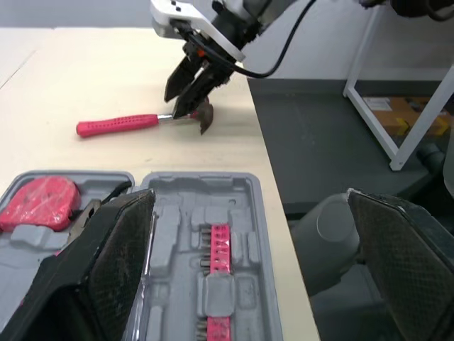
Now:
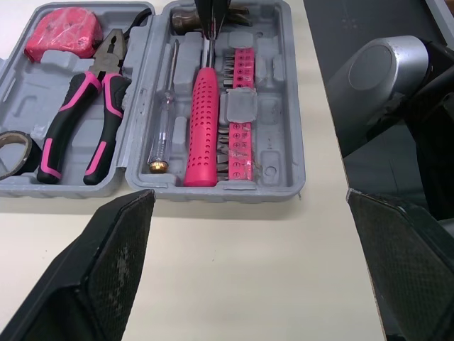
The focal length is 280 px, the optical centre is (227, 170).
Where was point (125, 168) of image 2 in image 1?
out of view
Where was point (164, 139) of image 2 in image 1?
[137, 338]
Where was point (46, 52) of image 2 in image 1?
[18, 227]
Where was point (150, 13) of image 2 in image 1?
[130, 185]
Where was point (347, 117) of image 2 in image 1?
[319, 262]
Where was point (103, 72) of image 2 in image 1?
hidden
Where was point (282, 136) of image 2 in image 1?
[262, 327]
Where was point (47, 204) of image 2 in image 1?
out of view
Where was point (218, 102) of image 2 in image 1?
[196, 288]
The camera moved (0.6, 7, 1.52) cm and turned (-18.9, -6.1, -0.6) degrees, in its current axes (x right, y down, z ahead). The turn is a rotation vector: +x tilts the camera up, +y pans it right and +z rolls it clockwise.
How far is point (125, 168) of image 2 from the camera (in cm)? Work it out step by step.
In image 1: out of view, so can't triangulate
Estimated depth ≈ 19.4 cm
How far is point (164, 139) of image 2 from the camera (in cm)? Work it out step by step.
In image 1: (137, 338)
Lens distortion: small
Without the rotation = (137, 338) rotated by (18.9, 6.1, 0.6) degrees = (177, 227)
Disparity in y = 227 - 139 = 88 px
Pixels from centre = 227 - 170 = 57 px
Depth = (focal length · move down - pixels from centre · move ahead) / disparity = (280 · 7 - 57 · 1.52) / 88 = (1960 - 86.64) / 88 = 1873.36 / 88 = 21.3 cm
